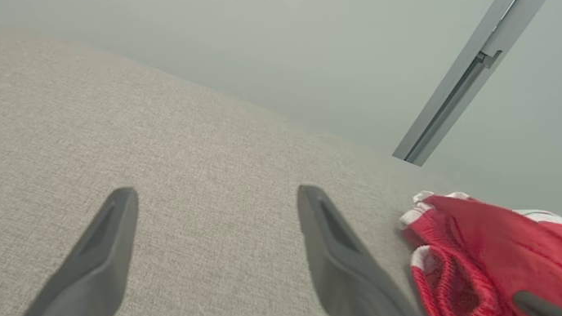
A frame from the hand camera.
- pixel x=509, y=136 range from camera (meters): 0.820
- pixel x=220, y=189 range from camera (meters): 0.304
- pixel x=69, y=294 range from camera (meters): 0.068
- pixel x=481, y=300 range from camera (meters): 0.262
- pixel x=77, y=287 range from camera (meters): 0.070
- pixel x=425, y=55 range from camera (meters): 0.735
